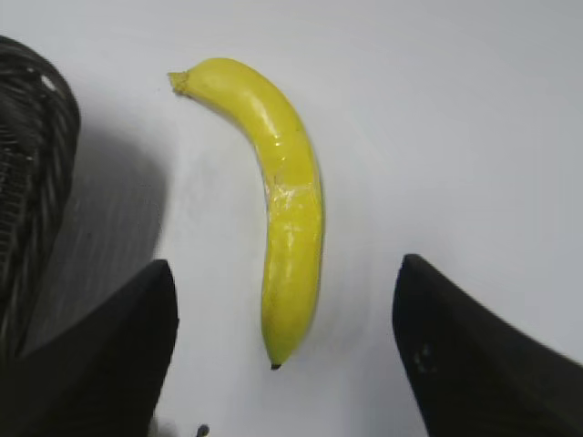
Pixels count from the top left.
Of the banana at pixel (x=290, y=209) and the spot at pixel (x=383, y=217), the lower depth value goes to the banana at pixel (x=290, y=209).
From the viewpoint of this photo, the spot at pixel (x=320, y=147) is 26.6 centimetres away.
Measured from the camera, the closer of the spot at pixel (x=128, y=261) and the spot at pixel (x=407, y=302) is the spot at pixel (x=407, y=302).
